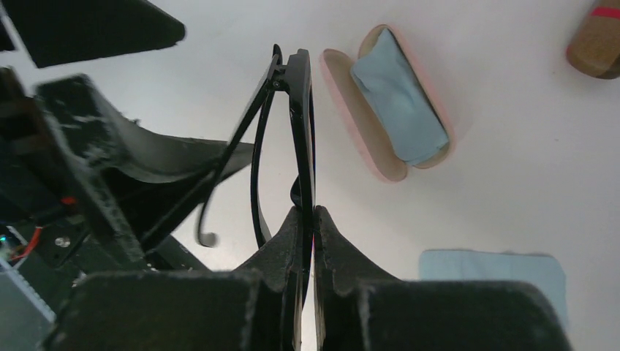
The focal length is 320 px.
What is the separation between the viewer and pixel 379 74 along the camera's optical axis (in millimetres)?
343

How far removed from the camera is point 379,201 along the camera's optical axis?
0.34m

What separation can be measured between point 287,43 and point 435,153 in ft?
0.72

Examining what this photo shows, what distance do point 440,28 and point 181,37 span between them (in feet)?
0.98

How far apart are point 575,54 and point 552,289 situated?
237mm

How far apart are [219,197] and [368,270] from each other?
31.5cm

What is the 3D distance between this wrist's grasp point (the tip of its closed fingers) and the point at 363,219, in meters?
0.20

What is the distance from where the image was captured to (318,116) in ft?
1.20

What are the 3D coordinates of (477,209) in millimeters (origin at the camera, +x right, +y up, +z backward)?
(172, -35, -325)

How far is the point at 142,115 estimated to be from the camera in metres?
0.40

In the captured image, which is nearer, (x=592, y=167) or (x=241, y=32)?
(x=592, y=167)

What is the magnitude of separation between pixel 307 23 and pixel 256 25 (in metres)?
0.07

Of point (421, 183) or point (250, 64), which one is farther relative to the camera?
point (250, 64)

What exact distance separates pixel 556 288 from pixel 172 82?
48.6cm

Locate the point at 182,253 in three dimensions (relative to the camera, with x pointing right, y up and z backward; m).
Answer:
(-0.152, -0.091, -0.365)

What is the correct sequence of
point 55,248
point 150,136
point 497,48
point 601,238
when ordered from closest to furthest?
point 150,136 < point 601,238 < point 497,48 < point 55,248

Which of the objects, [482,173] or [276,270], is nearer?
[276,270]

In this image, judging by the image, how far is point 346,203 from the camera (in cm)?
34.6

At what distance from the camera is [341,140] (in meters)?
0.36

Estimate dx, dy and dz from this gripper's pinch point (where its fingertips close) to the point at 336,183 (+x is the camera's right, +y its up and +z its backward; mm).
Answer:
(28, 8, -201)

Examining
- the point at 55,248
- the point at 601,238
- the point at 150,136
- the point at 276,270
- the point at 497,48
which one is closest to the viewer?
the point at 276,270

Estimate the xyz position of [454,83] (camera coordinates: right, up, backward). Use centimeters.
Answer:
(15.9, 10.3, -35.0)

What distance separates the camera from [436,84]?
35.3 centimetres

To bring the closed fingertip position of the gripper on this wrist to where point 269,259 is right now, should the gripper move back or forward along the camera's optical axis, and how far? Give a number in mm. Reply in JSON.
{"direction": "back", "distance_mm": 65}

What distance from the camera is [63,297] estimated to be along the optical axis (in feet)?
1.20

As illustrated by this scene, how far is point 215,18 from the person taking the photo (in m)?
0.41

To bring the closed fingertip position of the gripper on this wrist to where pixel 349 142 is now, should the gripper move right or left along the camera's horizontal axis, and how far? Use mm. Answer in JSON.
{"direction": "right", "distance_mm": 43}
